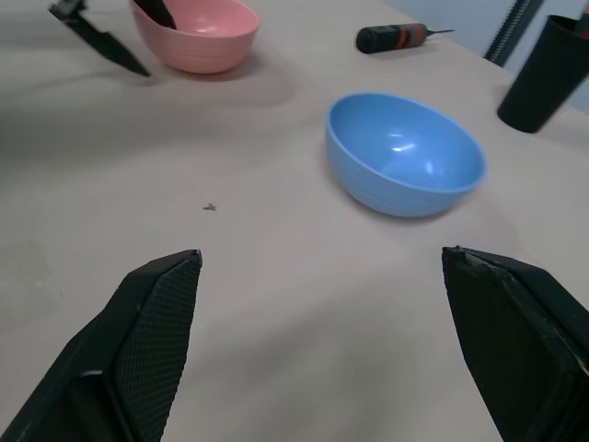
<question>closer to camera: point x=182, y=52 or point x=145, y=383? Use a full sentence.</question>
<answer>In this photo, of point x=182, y=52 and point x=145, y=383, the one closer to the camera is point x=145, y=383.</answer>
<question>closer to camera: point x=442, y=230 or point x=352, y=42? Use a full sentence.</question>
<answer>In this photo, of point x=442, y=230 and point x=352, y=42, the one closer to the camera is point x=442, y=230.</answer>
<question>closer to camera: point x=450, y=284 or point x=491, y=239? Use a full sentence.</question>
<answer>In this photo, of point x=450, y=284 and point x=491, y=239, the one closer to the camera is point x=450, y=284.</answer>
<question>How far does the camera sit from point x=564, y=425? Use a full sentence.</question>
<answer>From where the picture was taken, point x=564, y=425 is about 0.057m away.</answer>
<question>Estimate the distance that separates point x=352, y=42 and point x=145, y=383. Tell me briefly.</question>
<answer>As the crow flies, point x=352, y=42 to point x=145, y=383 is 0.597m.</answer>
